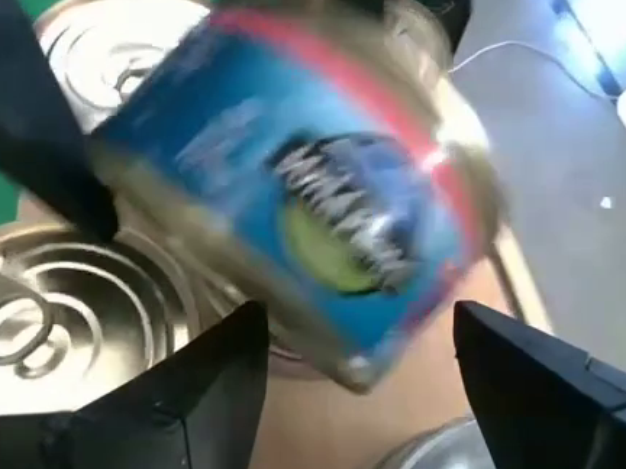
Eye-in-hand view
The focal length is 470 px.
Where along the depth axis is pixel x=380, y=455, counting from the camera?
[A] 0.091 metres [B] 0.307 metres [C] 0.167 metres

[C]

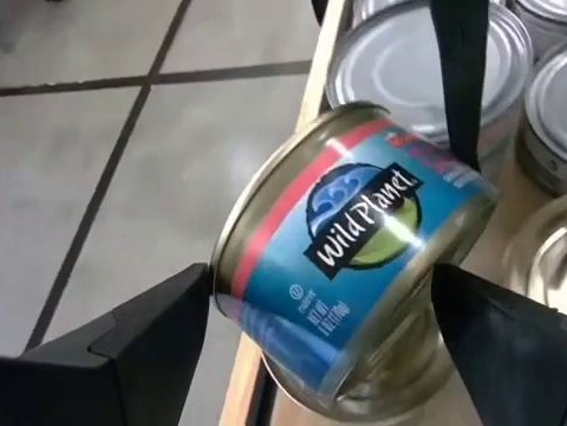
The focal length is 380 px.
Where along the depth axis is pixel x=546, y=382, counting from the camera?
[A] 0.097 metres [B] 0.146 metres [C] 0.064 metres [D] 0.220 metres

[C]

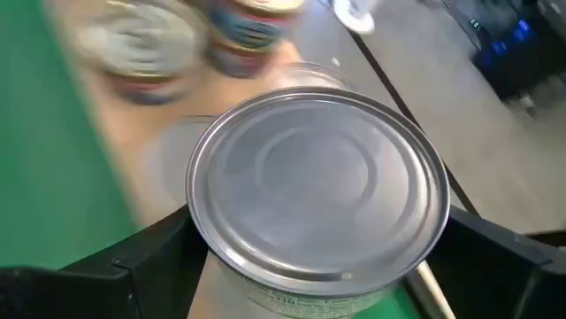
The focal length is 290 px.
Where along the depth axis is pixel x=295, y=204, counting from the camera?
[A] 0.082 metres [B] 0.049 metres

[A]

